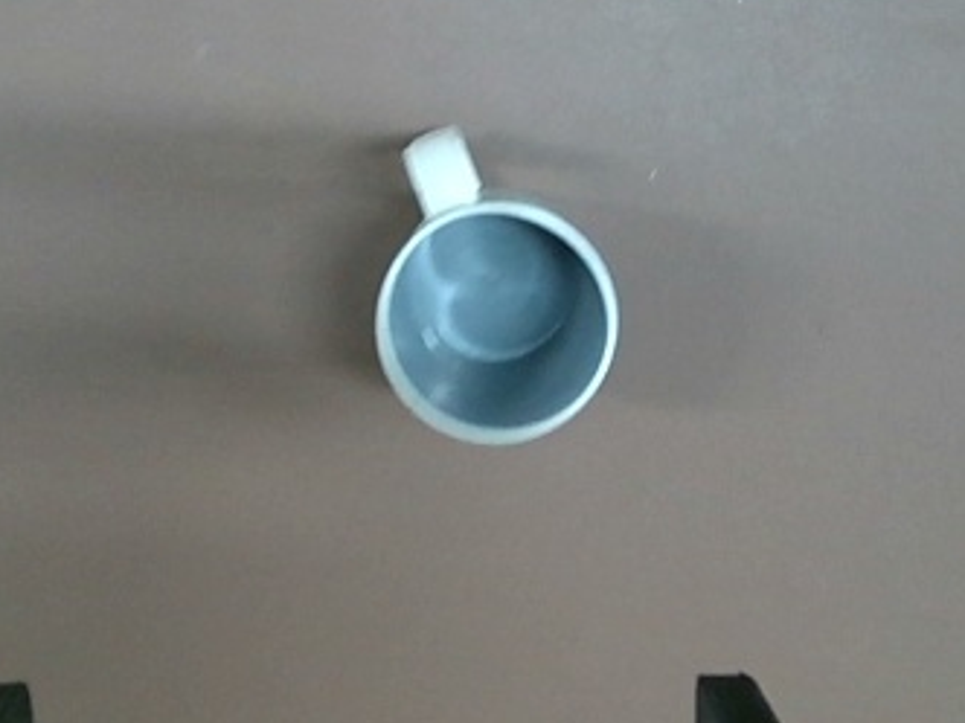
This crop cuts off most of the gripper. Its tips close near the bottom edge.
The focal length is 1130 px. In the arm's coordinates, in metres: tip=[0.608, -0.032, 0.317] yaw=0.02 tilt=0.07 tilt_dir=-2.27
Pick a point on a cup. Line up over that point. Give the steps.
Cup: at (498, 297)
Where the gripper would land: (444, 303)
Error right in the picture ~ 0.022 m
Error up in the picture ~ 0.003 m
Picture right, in the arm's axes = (cos(yaw), sin(yaw)) = (cos(0.02), sin(0.02)) = (1.000, 0.020)
Picture up, in the arm's axes = (-sin(yaw), cos(yaw)) = (-0.020, 1.000)
Move = error right * picture right + error up * picture up = 0.022 * (1.000, 0.020) + 0.003 * (-0.020, 1.000) = (0.022, 0.003) m
New position = tip + move = (0.608, -0.032) + (0.022, 0.003) = (0.630, -0.029) m
Distance to move = sqrt(0.022**2 + 0.003**2) = 0.022 m
Lined up to begin with (within 0.02 m)? 0.022 >= 0.02, so no
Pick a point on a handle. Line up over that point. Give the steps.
Handle: at (440, 164)
Where the gripper would land: (444, 303)
Error right in the picture ~ -0.001 m
Error up in the picture ~ 0.059 m
Picture right, in the arm's axes = (cos(yaw), sin(yaw)) = (cos(0.02), sin(0.02)) = (1.000, 0.020)
Picture up, in the arm's axes = (-sin(yaw), cos(yaw)) = (-0.020, 1.000)
Move = error right * picture right + error up * picture up = -0.001 * (1.000, 0.020) + 0.059 * (-0.020, 1.000) = (-0.002, 0.059) m
New position = tip + move = (0.608, -0.032) + (-0.002, 0.059) = (0.606, 0.027) m
Distance to move = sqrt((-0.002)**2 + 0.059**2) = 0.059 m
Lined up to begin with (within 0.02 m)? 0.059 >= 0.02, so no
